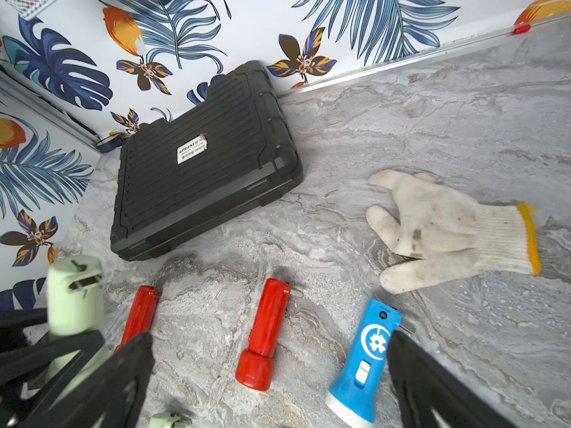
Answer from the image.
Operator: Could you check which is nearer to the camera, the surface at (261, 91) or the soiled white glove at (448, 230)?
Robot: the soiled white glove at (448, 230)
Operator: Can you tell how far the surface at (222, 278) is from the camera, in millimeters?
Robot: 400 mm
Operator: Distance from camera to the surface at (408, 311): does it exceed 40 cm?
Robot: no
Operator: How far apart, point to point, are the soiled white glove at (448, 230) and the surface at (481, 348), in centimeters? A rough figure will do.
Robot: 12 cm
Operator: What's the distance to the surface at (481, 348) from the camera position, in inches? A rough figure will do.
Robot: 10 in
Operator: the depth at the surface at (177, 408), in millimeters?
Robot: 342 mm
